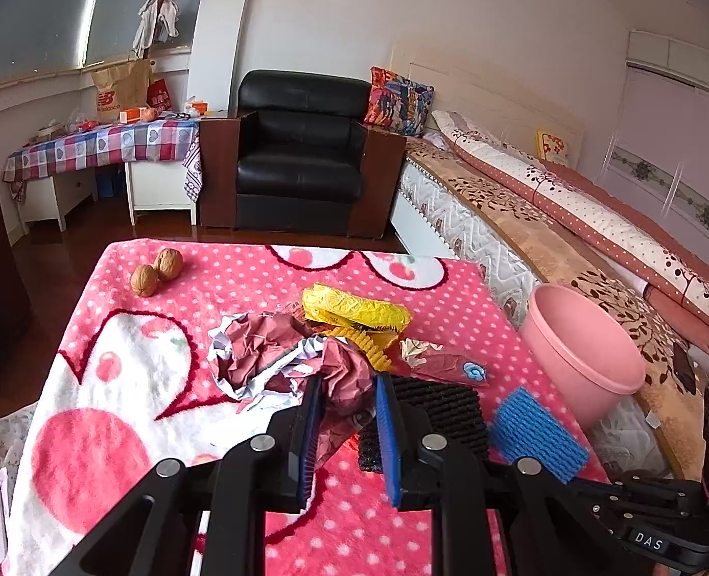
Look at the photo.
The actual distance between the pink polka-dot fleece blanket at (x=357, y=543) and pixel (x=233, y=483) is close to 0.15m.
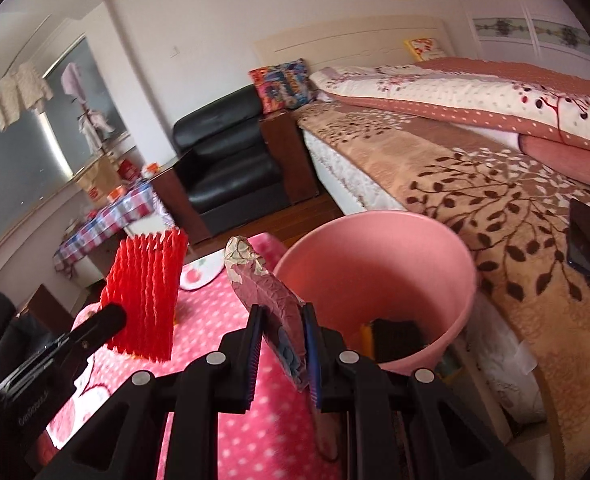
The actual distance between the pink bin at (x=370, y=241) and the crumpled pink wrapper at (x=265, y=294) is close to 0.25m.
